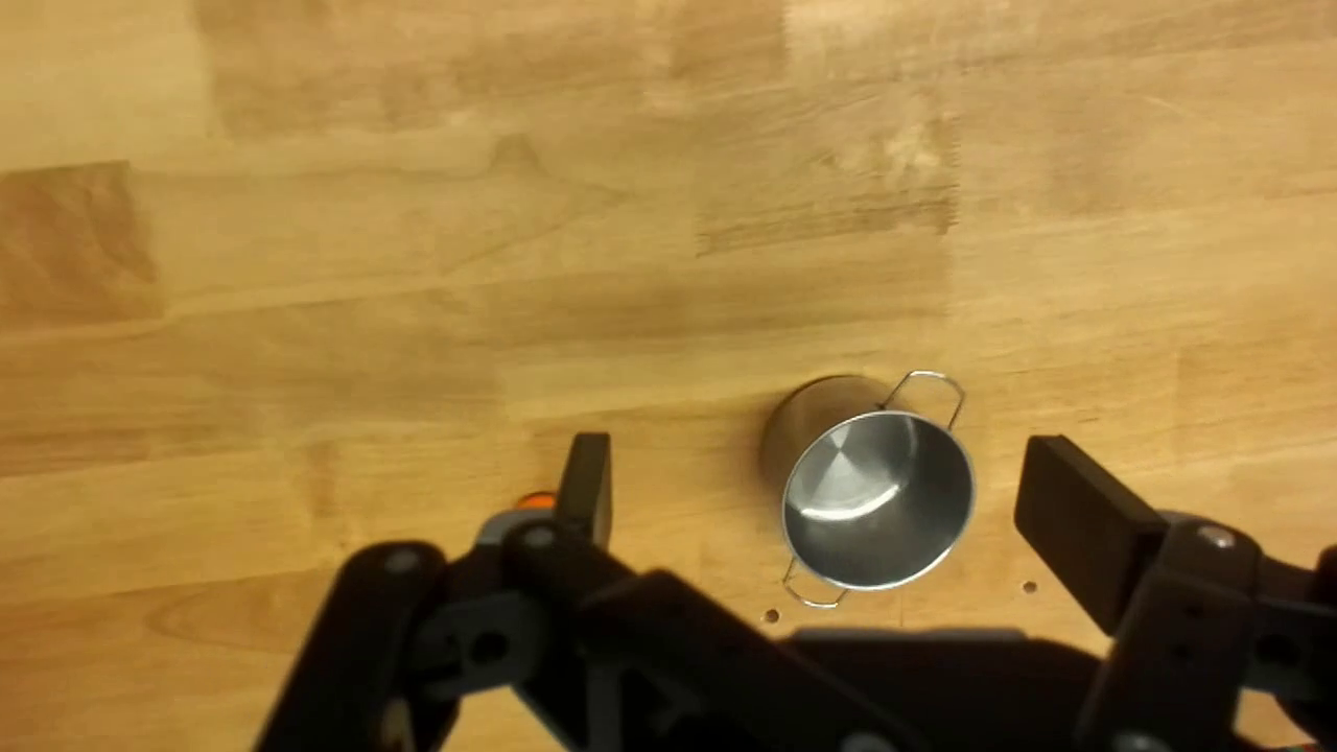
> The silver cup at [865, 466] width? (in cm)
10.5 cm.
